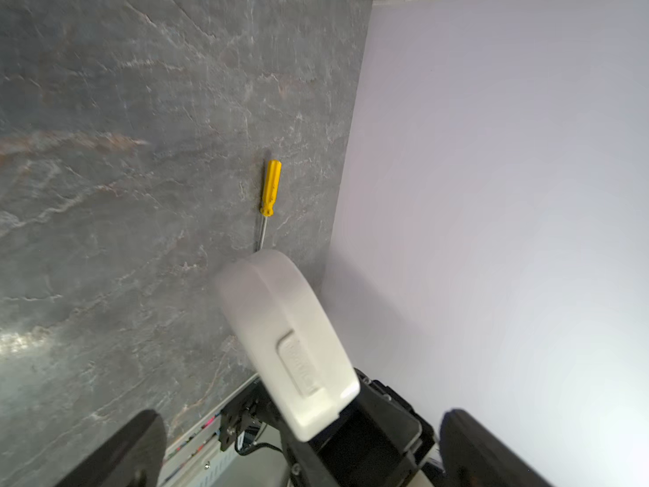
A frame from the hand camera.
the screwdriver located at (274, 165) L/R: left
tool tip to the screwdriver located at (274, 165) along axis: 12.8in
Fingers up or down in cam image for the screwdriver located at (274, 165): up
